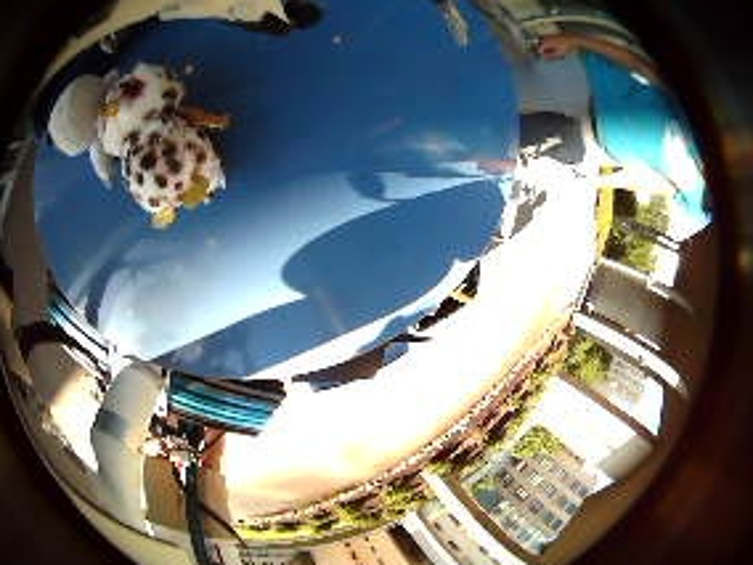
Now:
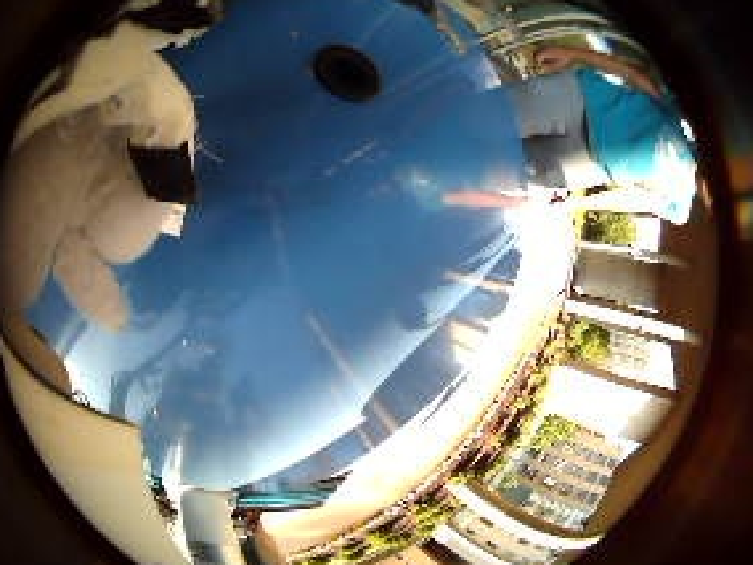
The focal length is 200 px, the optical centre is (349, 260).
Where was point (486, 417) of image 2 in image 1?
[474, 411]
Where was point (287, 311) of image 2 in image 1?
hidden
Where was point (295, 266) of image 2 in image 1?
hidden
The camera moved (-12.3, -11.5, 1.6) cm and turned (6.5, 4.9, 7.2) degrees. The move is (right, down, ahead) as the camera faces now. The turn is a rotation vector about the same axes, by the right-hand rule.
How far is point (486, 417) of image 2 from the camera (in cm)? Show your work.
Match in image 1: (474, 411)
Lens distortion: too large to triangulate
Depth by eye ≈ 271.1 cm
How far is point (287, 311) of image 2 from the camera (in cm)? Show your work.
Match in image 1: hidden, so can't triangulate
Depth by eye ≈ 15.4 cm
